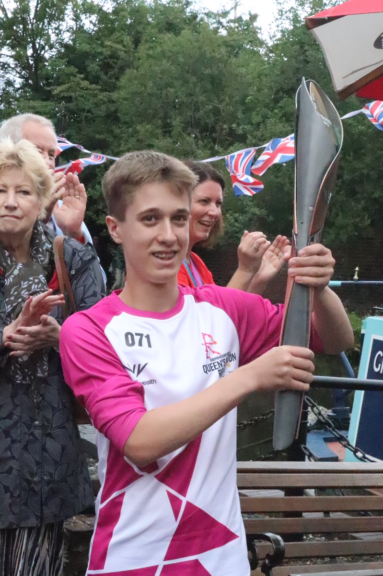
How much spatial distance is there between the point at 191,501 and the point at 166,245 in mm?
597

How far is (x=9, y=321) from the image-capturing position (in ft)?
7.27

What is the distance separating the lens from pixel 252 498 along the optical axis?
8.27 ft

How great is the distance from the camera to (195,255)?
318 cm

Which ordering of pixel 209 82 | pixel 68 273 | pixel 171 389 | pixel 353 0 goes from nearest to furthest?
pixel 171 389 → pixel 68 273 → pixel 353 0 → pixel 209 82

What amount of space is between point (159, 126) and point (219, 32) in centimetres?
708

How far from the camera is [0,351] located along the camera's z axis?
2143mm

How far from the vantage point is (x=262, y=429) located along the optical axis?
6773 mm

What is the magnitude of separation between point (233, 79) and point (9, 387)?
2250 cm

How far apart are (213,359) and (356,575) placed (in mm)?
1148

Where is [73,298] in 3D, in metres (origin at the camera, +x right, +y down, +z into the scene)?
(-0.37, 0.03, 2.26)

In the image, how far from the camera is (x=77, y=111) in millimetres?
25562

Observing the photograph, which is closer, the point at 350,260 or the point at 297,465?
the point at 297,465

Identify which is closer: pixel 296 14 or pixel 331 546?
pixel 331 546

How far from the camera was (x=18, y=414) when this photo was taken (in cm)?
212

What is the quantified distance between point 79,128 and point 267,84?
7.68 meters

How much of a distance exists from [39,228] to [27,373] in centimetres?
49

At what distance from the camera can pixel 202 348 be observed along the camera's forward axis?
1729 millimetres

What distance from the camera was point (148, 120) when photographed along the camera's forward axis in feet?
77.8

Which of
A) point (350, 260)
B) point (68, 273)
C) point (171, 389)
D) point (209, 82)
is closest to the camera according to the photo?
point (171, 389)

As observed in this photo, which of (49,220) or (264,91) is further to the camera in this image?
(264,91)

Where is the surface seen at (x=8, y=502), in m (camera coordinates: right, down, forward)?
(-0.53, 0.62, 2.07)

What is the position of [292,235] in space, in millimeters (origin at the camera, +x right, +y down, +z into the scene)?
(224, -116, 1579)
